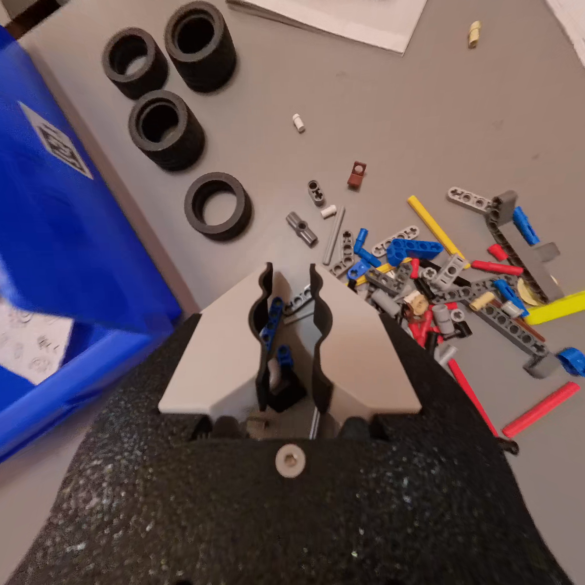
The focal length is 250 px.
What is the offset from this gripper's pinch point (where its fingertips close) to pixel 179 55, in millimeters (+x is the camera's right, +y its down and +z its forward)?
(-73, -138, 6)

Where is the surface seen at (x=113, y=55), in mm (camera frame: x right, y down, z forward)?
(-129, -171, 177)

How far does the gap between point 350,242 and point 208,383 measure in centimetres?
11.9

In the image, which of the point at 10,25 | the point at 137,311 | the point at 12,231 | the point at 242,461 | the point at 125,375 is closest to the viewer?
the point at 242,461

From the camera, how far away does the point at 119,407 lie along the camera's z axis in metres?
0.063

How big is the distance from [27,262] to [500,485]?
0.139 m

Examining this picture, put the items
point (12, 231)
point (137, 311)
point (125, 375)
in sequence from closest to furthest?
point (12, 231) < point (137, 311) < point (125, 375)

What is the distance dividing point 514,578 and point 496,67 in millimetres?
240

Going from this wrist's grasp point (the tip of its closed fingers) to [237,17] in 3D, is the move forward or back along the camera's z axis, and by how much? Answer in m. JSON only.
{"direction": "forward", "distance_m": 0.027}

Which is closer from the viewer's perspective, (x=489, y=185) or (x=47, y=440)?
(x=489, y=185)

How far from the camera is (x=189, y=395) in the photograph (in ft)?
0.218

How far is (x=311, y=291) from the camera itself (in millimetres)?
133

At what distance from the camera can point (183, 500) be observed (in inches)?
1.75

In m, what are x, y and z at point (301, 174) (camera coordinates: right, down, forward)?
(0.006, -0.080, 0.167)

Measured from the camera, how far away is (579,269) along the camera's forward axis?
0.142 meters

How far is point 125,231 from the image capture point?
0.164 meters

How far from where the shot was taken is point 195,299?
17.1cm

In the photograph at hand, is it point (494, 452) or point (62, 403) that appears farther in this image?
point (62, 403)

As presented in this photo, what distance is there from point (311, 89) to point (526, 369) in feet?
0.728

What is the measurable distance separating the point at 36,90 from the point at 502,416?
1.216ft

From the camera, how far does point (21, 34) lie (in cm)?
21.1

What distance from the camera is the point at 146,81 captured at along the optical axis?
0.576ft

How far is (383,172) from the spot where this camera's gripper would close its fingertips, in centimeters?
8.7

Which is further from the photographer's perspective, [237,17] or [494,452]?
[237,17]

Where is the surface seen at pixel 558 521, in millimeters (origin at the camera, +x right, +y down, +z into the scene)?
(147, 126, 135)

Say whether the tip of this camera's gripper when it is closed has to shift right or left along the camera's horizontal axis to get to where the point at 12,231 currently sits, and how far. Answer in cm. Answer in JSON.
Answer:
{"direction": "left", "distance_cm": 9.2}

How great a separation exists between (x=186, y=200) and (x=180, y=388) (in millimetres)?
133
